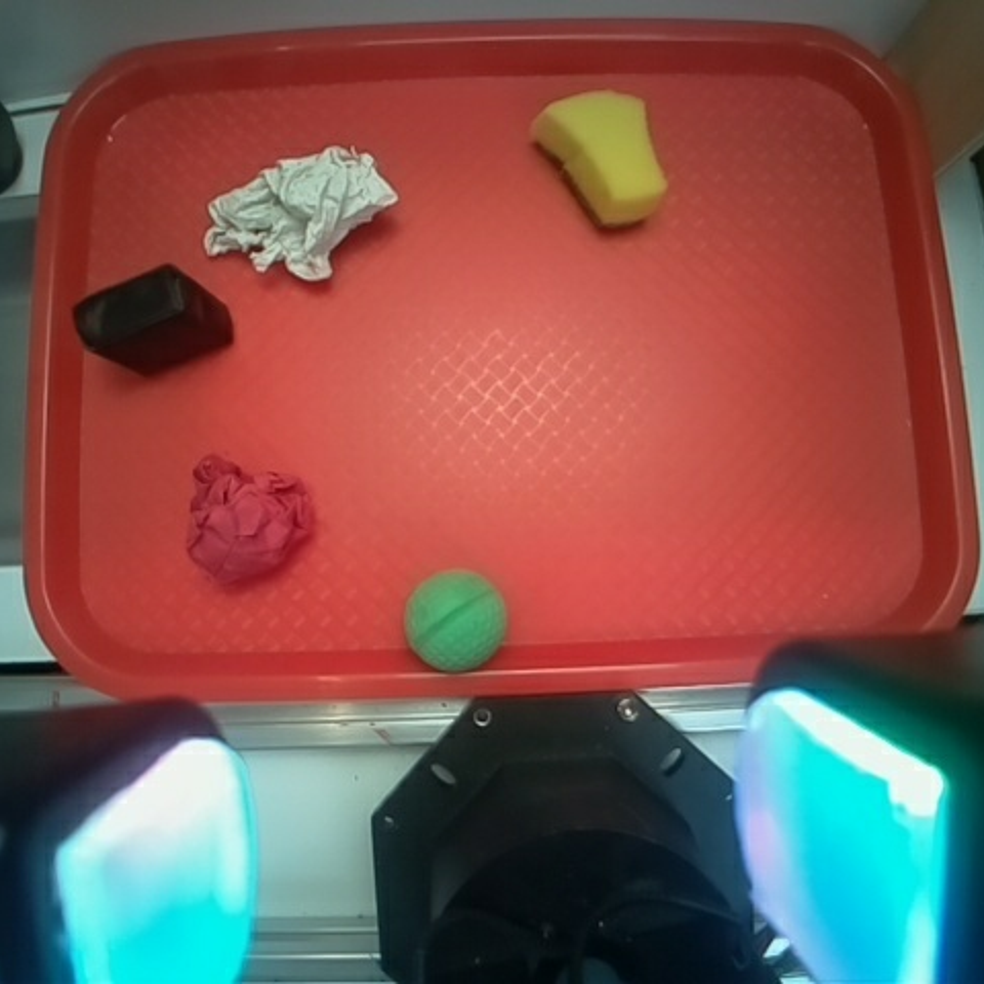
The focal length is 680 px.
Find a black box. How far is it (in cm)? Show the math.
Location: (152, 320)
Edge pixels: (87, 348), (215, 298)
Size in pixels = sqrt((215 - 87)^2 + (348 - 298)^2) = 137 px
True size: about 5.3 cm
Depth = focal length * true size / size in pixels = 680 * 5.3 / 137 = 26.3 cm
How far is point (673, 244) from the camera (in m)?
0.304
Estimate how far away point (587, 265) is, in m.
0.302
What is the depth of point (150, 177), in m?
0.303
